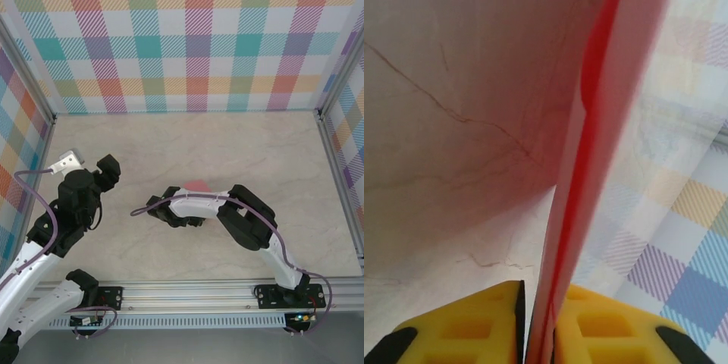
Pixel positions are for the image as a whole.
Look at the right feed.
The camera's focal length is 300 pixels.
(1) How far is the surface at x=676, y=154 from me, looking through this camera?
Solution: It's 0.373 meters away.
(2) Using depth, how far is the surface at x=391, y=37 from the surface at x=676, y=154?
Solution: Around 0.368 meters.
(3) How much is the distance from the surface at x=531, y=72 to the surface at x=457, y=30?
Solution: It comes to 0.032 meters.
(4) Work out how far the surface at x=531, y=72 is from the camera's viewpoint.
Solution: It's roughly 0.096 meters from the lens.
